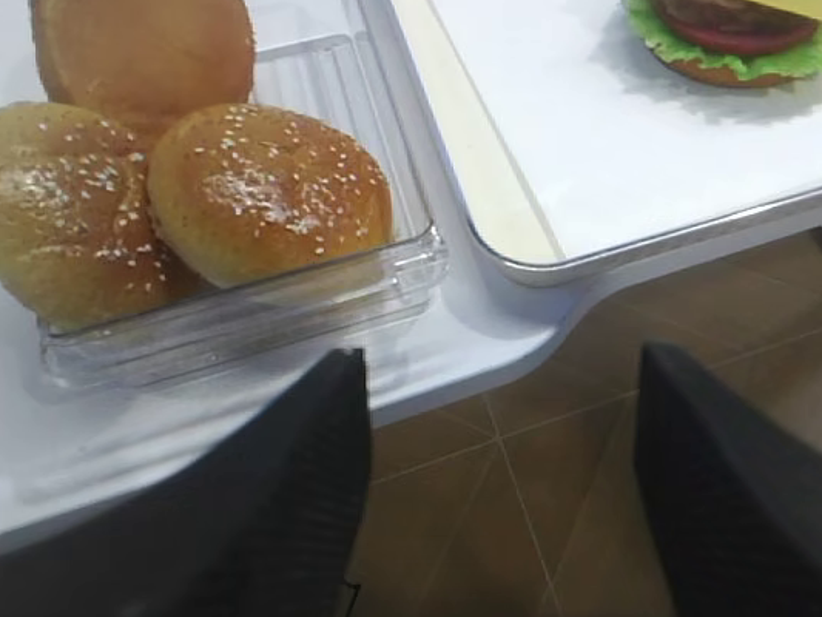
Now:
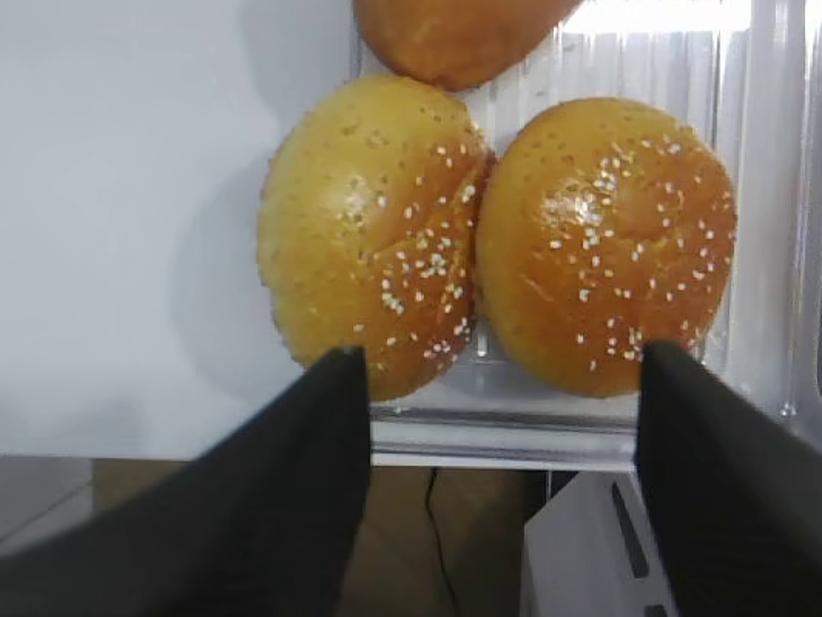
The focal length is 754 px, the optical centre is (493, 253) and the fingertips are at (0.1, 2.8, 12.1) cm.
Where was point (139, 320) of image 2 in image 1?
out of view
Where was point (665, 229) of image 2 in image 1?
[296, 144]
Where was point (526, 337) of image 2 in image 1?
[195, 221]
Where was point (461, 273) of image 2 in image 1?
[136, 205]
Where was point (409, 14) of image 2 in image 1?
[78, 67]
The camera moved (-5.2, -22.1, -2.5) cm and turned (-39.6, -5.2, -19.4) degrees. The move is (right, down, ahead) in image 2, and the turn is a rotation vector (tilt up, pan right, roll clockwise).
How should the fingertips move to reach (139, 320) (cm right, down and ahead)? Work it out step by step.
Match in image 1: out of view, so can't triangulate
Estimated depth: about 27.5 cm
Right of the camera = (x - centre x) * depth / focal length = (139 - 493) * 27.5 / 754 = -12.9 cm
Down from the camera = (y - centre y) * depth / focal length = (320 - 253) * 27.5 / 754 = 2.4 cm
Offset = (right, down, depth) - fingertips = (-12.9, 2.4, 27.5) - (0.1, 2.8, 12.1) = (-13.0, -0.4, 15.4) cm
Between the fingers? no
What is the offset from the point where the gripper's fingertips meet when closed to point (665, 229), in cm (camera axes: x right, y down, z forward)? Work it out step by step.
Match in image 1: (296, 144)
Lens distortion: small
Corrected for the turn = (296, 144) rotated by (39.6, 5.2, 19.4) degrees = (478, -650)
Shift in y = -650 - 229 = -879 px
Pixels from centre = -650 - 253 = -903 px
Depth = (focal length * move down - pixels from centre * move ahead) / shift = (754 * (-22.1) - (-903) * (-2.5)) / (-879) = (-16663.4 - 2257.5) / (-879) = -18920.9 / (-879) = 21.5 cm
Right of the camera = (x - centre x) * depth / focal length = (665 - 493) * 21.5 / 754 = 4.9 cm
Down from the camera = (y - centre y) * depth / focal length = (229 - 253) * 21.5 / 754 = -0.7 cm
Offset = (right, down, depth) - fingertips = (4.9, -0.7, 21.5) - (0.1, 2.8, 12.1) = (4.8, -3.5, 9.4) cm
Between the fingers? no
